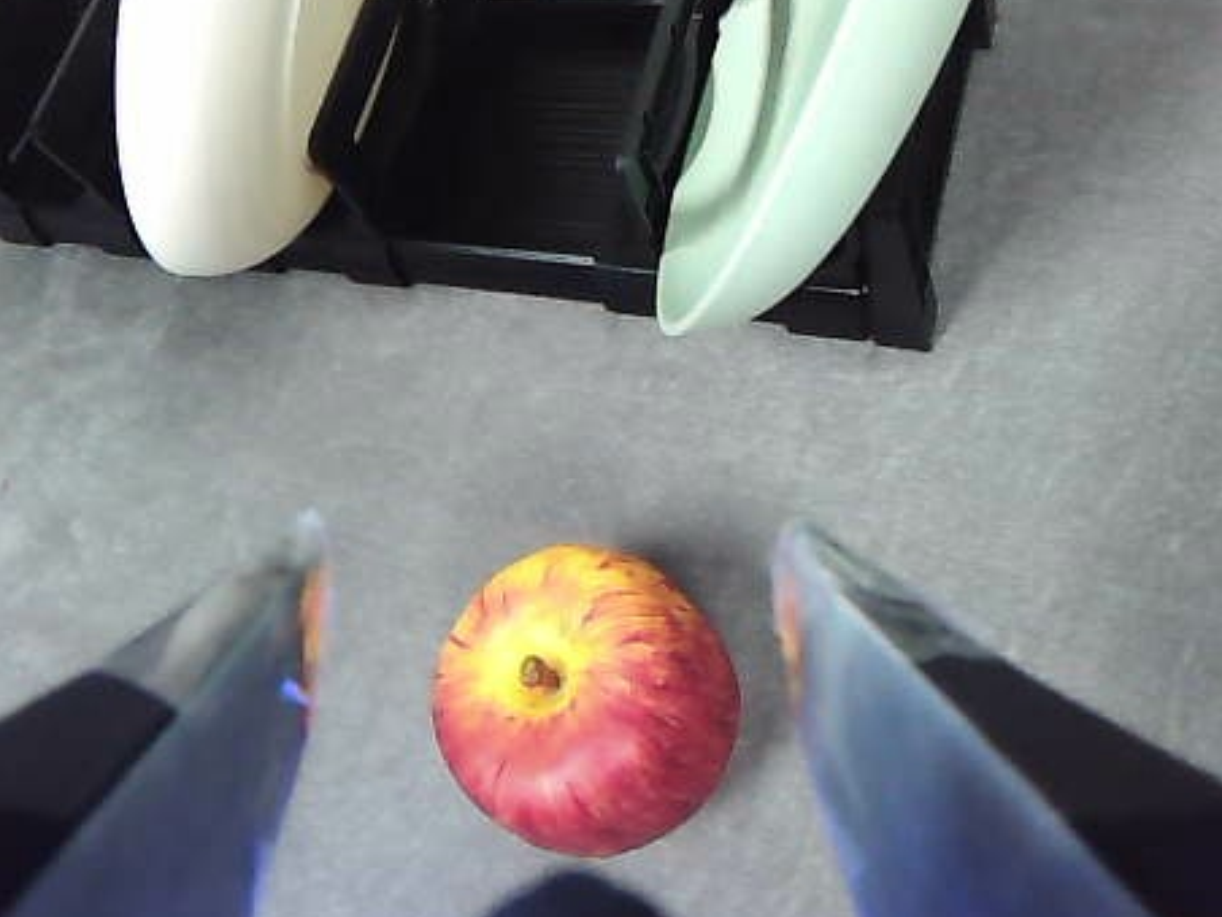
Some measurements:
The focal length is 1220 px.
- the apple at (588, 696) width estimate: 71 millimetres
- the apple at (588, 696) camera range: 274 millimetres
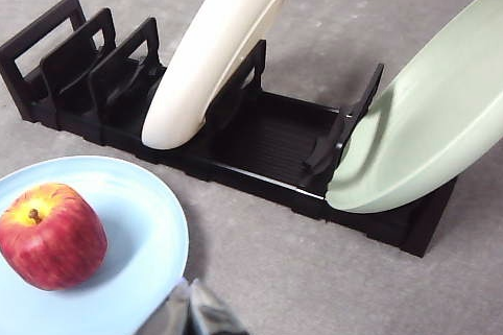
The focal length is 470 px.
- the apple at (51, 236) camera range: 306 millimetres
